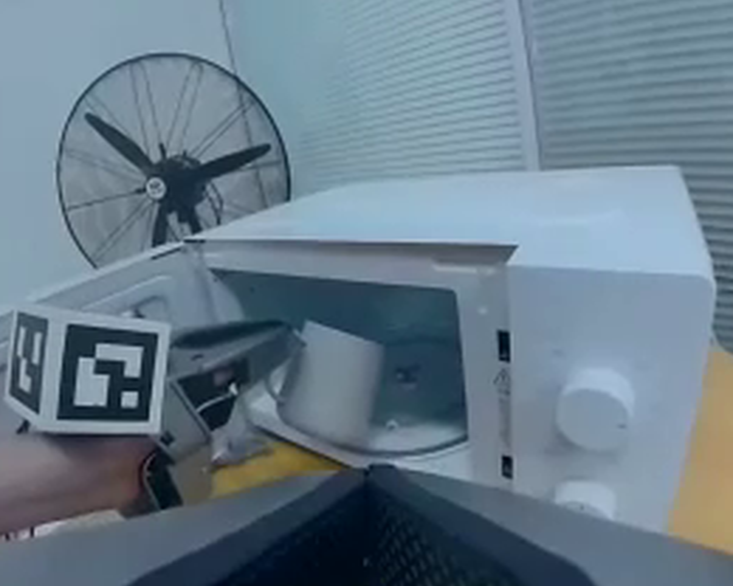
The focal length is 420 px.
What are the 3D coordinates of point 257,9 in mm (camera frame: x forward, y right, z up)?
(1187, -353, 910)

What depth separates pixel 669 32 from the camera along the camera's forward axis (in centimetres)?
53.0

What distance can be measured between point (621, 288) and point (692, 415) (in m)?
0.077

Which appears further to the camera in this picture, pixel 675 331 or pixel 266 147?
pixel 266 147

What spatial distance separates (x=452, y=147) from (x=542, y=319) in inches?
31.10

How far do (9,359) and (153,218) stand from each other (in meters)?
1.159

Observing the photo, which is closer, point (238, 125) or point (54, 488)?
point (54, 488)

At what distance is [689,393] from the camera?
0.564ft

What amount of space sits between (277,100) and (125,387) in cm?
127.6

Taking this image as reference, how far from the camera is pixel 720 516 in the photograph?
0.906ft

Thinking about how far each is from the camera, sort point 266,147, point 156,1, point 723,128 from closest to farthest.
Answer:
point 723,128 → point 266,147 → point 156,1

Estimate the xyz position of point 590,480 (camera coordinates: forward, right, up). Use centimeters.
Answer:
(22.0, 12.8, -10.9)

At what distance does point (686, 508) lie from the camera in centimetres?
29.7

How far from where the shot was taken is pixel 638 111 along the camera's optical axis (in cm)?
62.1

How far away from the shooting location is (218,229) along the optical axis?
1.442 feet

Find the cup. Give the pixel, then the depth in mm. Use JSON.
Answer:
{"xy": [328, 381], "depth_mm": 339}

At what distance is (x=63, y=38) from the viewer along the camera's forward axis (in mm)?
1146

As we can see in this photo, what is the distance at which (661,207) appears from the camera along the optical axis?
248 mm
